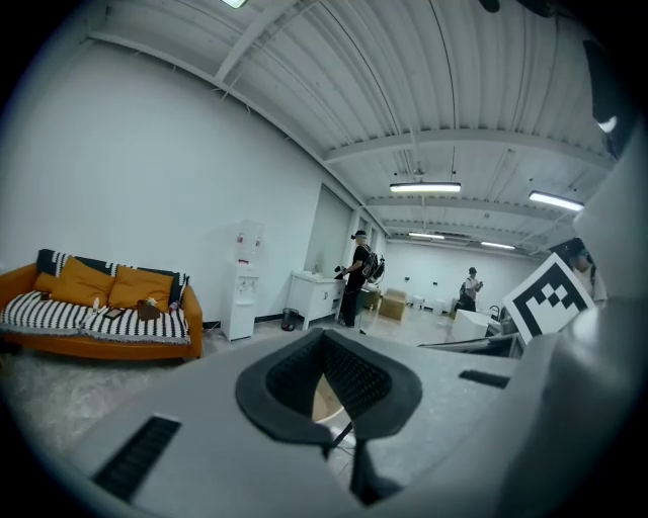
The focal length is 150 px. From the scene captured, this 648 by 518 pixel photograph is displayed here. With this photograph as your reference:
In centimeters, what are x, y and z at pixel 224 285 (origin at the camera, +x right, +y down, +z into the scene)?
(-113.3, 34.5, 157.4)

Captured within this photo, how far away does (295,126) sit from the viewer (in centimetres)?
177.1

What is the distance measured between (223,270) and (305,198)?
1649mm

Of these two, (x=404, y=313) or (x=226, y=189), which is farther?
(x=404, y=313)

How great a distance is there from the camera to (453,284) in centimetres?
459.0

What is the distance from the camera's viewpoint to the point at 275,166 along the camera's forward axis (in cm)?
190.3

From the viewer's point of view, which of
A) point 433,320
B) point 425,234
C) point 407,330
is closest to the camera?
point 407,330

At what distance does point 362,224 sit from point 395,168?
2.401 meters

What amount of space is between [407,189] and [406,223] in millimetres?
2823

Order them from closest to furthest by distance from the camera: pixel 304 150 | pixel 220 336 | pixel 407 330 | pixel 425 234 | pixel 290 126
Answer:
pixel 220 336
pixel 290 126
pixel 304 150
pixel 407 330
pixel 425 234

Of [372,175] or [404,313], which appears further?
[404,313]

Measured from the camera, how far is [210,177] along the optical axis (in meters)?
1.299

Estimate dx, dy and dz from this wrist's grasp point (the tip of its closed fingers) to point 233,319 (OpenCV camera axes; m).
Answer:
(-0.949, 0.617, 1.307)

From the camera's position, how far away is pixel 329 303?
100.50 inches

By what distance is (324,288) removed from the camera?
2354 millimetres

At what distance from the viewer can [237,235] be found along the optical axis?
1536mm

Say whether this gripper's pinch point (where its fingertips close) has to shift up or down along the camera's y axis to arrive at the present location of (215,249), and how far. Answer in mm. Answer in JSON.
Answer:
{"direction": "up", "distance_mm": 126}

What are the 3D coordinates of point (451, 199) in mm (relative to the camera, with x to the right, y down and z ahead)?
(2872, -1259, 2705)

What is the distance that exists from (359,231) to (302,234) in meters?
1.079

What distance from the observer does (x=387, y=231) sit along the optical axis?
5.421m

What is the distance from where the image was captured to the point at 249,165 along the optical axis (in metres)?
1.610

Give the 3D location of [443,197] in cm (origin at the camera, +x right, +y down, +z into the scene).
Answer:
(275.2, -132.3, 280.1)

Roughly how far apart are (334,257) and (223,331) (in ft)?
8.895

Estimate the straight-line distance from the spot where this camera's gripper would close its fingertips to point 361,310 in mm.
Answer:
3835

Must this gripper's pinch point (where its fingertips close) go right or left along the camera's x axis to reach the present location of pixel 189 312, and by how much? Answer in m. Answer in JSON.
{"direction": "left", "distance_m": 0.962}

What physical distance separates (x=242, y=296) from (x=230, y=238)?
26.79 inches

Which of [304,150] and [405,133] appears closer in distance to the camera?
[405,133]
